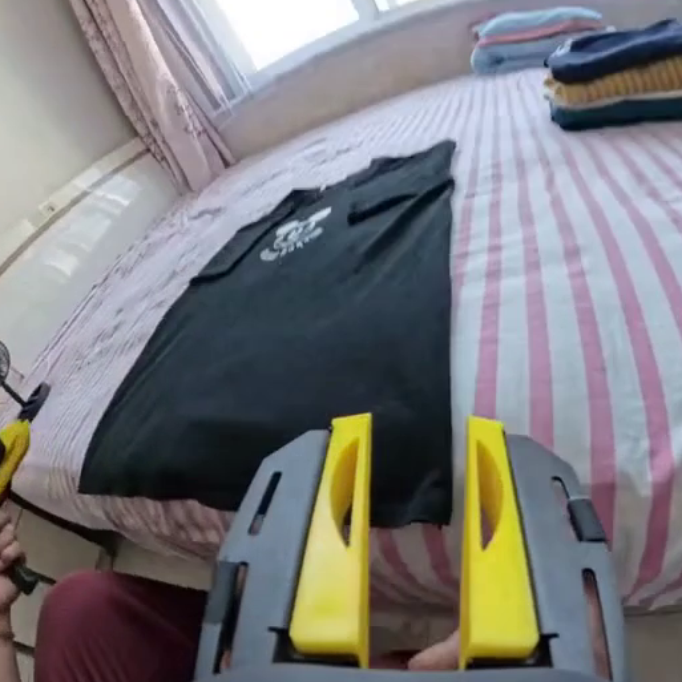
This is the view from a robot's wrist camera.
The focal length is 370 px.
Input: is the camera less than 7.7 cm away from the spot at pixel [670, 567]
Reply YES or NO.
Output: NO
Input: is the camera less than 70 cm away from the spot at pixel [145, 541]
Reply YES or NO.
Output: YES
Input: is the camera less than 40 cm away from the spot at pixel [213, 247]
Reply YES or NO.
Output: NO
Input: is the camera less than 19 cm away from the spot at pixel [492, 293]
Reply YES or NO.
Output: NO
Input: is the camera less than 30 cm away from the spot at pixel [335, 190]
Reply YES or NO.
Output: NO
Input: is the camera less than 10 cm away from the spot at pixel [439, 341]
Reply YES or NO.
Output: NO
